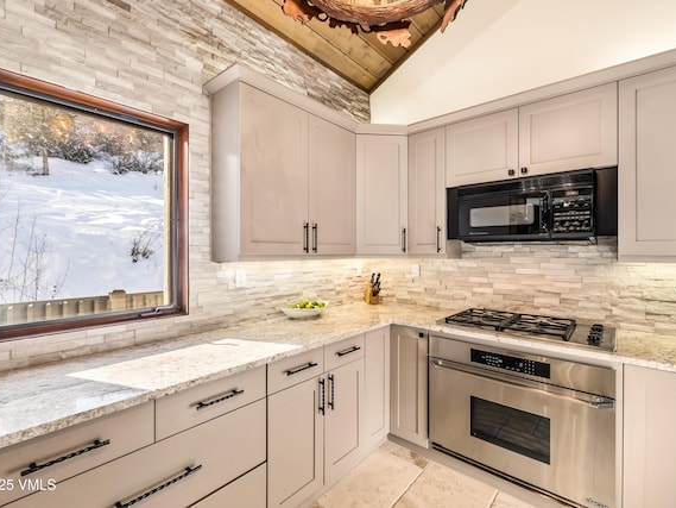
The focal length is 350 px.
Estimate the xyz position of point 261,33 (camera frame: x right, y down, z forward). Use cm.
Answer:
(-52, -153, 243)

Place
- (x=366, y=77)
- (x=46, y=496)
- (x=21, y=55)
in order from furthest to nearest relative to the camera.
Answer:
1. (x=366, y=77)
2. (x=21, y=55)
3. (x=46, y=496)

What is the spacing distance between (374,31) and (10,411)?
69.2 inches

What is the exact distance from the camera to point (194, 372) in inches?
55.1

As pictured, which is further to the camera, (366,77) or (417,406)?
(366,77)

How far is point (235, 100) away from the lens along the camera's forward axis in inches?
77.8

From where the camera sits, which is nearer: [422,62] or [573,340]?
[573,340]

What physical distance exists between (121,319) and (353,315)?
57.1 inches

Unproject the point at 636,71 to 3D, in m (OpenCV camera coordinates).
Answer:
(1.59, -0.97, 1.79)

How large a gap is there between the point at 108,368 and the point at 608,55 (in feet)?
10.9

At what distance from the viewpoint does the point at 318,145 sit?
2440 millimetres

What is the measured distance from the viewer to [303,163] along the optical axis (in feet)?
7.63

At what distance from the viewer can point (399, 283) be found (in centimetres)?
318

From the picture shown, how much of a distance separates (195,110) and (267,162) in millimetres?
506

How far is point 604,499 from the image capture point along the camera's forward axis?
65.3 inches

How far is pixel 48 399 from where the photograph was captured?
118 centimetres

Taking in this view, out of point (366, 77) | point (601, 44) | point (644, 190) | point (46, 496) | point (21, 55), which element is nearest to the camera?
point (46, 496)

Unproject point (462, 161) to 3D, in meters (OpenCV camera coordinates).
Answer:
(0.91, -0.67, 2.48)

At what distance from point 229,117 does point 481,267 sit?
208cm

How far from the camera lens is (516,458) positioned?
1939mm

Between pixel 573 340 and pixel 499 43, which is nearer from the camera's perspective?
pixel 573 340

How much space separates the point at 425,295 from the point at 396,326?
681 mm

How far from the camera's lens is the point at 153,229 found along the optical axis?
1965 millimetres
